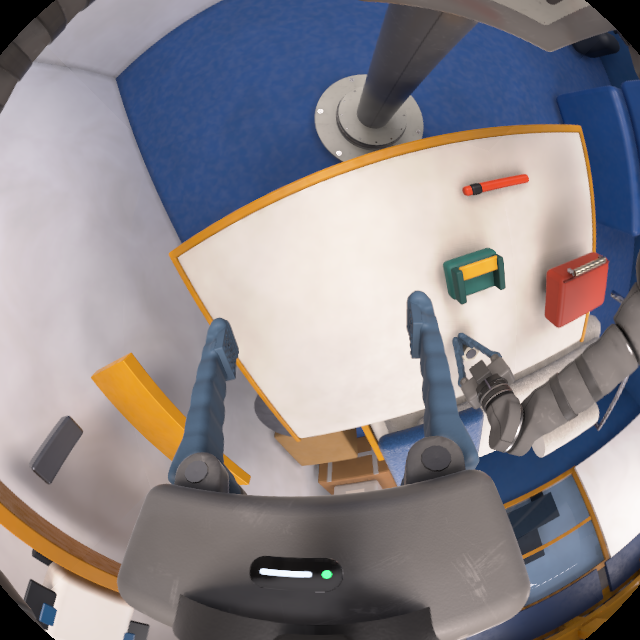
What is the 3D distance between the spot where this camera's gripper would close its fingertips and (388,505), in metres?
0.14

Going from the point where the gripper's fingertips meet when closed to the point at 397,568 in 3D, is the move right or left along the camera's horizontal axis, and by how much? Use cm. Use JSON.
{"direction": "right", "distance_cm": 1.6}

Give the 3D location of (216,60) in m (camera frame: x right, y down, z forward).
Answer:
(-0.575, -1.441, 0.759)

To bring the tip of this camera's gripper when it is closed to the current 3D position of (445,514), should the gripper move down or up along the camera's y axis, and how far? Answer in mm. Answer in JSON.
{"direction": "down", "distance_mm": 40}

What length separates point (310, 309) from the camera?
0.54 metres

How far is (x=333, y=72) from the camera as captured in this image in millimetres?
823

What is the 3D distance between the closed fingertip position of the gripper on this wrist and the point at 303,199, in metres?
0.34

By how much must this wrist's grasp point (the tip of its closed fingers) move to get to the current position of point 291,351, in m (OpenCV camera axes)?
(-0.067, 0.074, 0.420)

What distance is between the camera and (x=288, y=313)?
0.55 metres

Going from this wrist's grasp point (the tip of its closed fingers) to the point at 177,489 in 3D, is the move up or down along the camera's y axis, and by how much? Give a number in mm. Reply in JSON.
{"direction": "down", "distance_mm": 46}

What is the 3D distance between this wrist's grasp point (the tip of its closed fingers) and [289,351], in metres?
0.43

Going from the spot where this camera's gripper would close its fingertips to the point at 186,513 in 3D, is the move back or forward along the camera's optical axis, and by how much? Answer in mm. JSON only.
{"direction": "back", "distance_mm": 133}

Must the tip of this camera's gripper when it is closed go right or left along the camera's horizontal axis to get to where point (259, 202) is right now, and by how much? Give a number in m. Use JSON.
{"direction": "left", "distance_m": 0.113}

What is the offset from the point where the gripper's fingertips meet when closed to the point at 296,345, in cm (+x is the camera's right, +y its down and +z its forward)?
(-5.4, 5.8, 41.1)

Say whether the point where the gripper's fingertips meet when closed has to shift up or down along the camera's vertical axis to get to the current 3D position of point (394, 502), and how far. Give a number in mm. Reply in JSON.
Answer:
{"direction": "down", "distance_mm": 38}

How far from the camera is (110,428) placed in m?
0.60

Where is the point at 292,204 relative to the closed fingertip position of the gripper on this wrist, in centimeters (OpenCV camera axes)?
(-5.0, -21.9, 25.6)

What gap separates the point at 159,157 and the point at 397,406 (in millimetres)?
1734

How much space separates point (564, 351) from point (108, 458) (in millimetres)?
2061

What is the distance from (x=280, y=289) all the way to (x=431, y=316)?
41.4 centimetres
